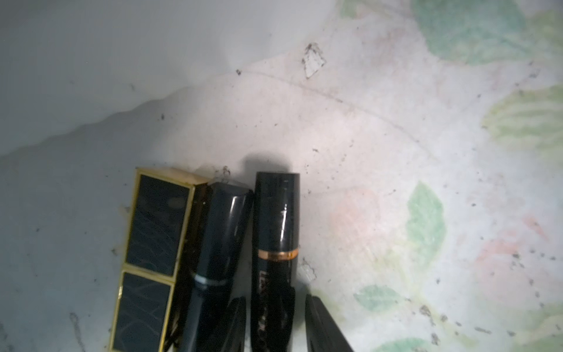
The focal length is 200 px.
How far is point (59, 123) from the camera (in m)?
0.089
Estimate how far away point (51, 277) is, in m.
0.101
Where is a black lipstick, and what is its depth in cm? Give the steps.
Location: (276, 204)
Opposite edges: (252, 261), (297, 263)
Size in the image = √((297 − 252)² + (263 − 261)²) = 45 px
True size ≈ 1.8 cm
Distance from the camera = focal length × true size / size in the image = 200 × 1.8 / 45 = 8.0 cm
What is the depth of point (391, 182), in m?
0.088
